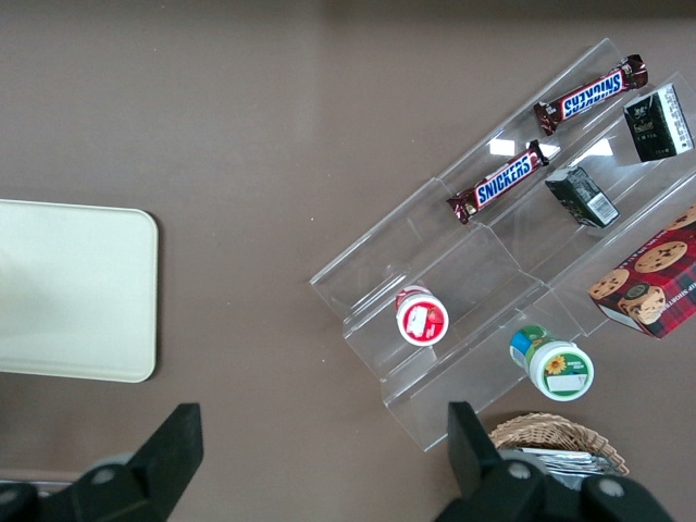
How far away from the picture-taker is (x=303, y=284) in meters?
0.619

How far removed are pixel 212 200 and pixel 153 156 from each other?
0.333 feet

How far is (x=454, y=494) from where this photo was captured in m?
0.653

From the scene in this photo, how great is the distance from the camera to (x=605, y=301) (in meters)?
0.447

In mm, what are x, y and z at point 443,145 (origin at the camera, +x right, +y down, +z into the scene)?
(120, -153, 587)

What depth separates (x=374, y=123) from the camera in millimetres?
586

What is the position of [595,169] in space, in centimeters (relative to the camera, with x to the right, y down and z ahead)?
(31.8, -11.8, 57.4)

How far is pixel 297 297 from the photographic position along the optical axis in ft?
2.039

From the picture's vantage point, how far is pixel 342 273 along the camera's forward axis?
61.2cm

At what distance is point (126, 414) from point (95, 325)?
0.476 feet

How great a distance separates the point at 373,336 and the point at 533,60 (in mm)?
424

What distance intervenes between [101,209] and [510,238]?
57.7cm

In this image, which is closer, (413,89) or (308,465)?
(413,89)

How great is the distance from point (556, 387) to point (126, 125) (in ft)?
2.030

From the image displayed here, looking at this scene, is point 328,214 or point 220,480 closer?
point 328,214

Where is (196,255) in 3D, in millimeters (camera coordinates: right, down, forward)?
(-228, -4, 621)

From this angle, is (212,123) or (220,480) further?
(220,480)

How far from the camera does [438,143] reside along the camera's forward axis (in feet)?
1.927

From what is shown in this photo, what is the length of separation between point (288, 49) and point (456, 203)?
304 mm

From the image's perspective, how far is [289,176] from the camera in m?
0.600

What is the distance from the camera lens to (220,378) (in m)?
0.643
